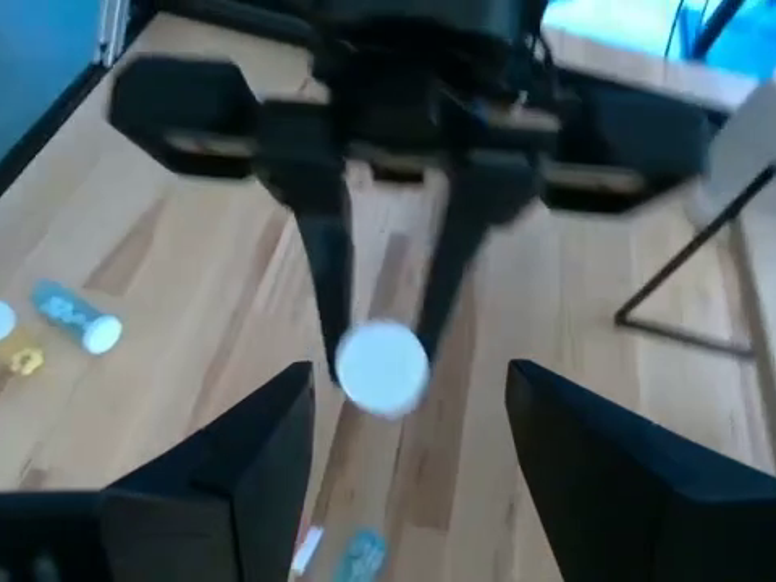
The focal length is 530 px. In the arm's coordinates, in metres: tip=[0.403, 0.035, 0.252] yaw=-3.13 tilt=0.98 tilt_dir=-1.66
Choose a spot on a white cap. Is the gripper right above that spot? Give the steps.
White cap: at (382, 364)
Spot straight below the gripper: (323, 564)
Error right in the picture ≈ -0.003 m
Error up in the picture ≈ 0.018 m
Picture right, in the arm's axes = (cos(yaw), sin(yaw)) = (cos(-3.13), sin(-3.13)) = (-1.000, -0.012)
Picture up, in the arm's axes = (-sin(yaw), cos(yaw)) = (0.012, -1.000)
Move = error right * picture right + error up * picture up = -0.003 * (-1.000, -0.012) + 0.018 * (0.012, -1.000) = (0.003, -0.018) m
New position = tip + move = (0.403, 0.035) + (0.003, -0.018) = (0.406, 0.017) m
Length of the move = sqrt(0.003^2 + (-0.018)^2) = 0.018 m
Lined up (within 0.02 m)? 0.018 < 0.02, so yes
